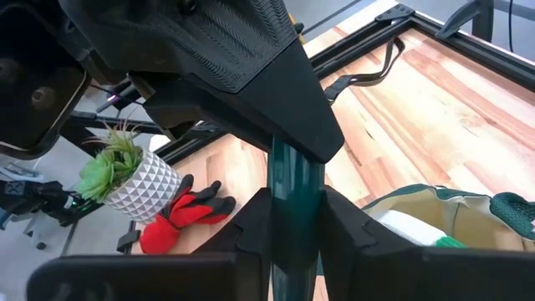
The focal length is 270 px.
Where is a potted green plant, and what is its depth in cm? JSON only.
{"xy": [130, 181], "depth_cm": 48.2}
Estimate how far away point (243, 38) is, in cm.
8.4
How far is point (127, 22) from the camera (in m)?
0.069
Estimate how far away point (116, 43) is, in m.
0.074
